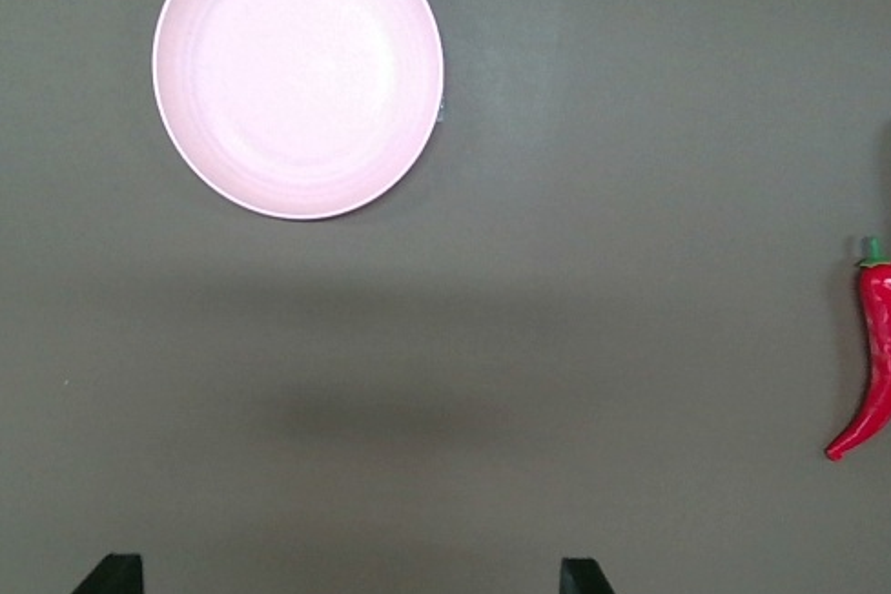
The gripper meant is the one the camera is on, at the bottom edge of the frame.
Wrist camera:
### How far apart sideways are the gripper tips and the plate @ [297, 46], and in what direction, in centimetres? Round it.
Around 6 centimetres to the left.

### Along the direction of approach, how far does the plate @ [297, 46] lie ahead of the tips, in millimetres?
Roughly 348 millimetres.

